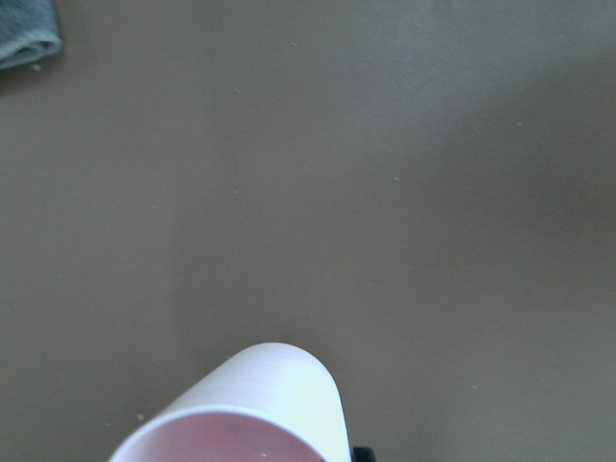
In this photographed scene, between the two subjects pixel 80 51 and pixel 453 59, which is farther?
pixel 80 51

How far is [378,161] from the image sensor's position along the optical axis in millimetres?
209

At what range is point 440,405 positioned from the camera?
20.3cm

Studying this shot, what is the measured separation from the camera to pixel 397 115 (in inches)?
8.19

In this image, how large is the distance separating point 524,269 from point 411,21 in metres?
0.125

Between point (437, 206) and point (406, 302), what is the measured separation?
0.153ft

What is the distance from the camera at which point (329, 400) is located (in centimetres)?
19.2

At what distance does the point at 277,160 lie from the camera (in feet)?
0.708

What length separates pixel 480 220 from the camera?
0.663ft

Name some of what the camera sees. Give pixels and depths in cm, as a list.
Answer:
- pink cup (242, 409): 15.2 cm

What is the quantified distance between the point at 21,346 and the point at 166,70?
0.162m

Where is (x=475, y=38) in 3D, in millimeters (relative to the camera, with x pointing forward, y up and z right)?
(204, 88, 76)

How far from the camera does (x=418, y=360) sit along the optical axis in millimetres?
205

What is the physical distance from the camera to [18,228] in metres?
0.235

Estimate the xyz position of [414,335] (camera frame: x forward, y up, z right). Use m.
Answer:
(0.205, -0.049, 0.048)

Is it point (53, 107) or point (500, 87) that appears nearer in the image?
point (500, 87)

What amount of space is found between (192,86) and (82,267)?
10.9 centimetres
